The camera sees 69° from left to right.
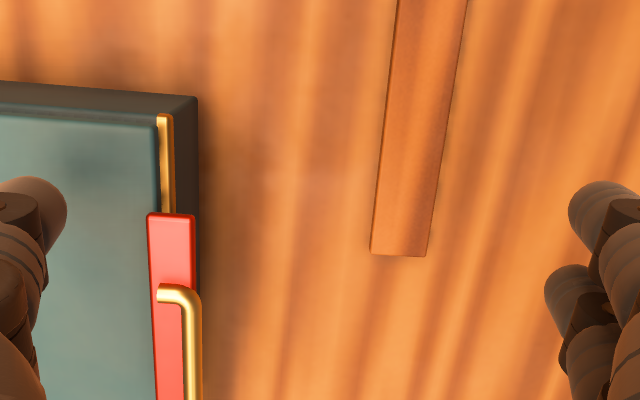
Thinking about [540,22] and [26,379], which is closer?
[26,379]

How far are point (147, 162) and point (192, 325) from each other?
65 millimetres

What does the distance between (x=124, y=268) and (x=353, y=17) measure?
0.482ft

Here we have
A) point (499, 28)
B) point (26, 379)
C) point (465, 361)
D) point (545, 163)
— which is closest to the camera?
point (26, 379)

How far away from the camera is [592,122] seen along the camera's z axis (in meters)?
0.229

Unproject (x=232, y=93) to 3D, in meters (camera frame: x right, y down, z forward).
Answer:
(-0.042, -0.051, 0.223)

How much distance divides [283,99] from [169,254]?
0.303 feet

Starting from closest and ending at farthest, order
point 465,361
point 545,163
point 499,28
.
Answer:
point 499,28 < point 545,163 < point 465,361

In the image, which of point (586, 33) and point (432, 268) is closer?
point (586, 33)

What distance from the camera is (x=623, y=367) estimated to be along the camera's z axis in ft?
0.236

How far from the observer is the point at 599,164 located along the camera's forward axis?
0.775ft

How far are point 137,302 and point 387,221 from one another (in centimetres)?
12.3

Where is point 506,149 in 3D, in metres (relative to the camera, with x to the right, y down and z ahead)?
(0.093, -0.025, 0.233)

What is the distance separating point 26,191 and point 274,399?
0.208m

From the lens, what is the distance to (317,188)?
0.789 feet

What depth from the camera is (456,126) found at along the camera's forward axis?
22.9 cm

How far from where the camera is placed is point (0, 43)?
0.704ft

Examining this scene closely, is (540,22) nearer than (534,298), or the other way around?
(540,22)

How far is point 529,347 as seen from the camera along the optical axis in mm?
277

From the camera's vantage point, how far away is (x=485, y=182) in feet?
0.786

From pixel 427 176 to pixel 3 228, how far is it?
0.176 meters

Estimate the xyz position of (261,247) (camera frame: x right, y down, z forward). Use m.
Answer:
(-0.032, 0.026, 0.253)

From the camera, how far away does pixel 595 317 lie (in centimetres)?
12.8
